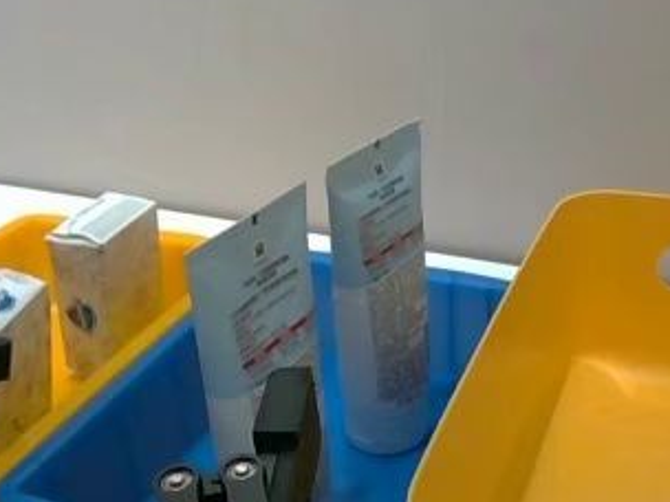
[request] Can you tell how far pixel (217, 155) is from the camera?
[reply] 75.6 centimeters
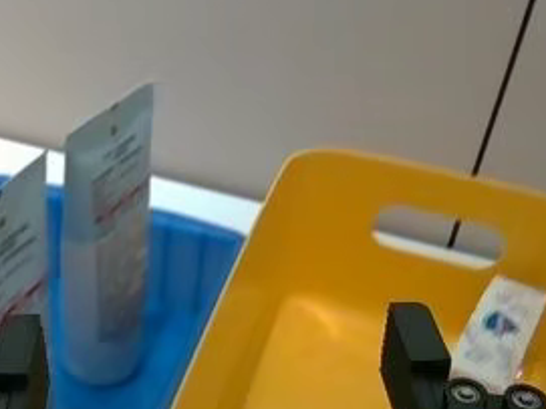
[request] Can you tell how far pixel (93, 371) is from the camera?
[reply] 44.5 centimeters
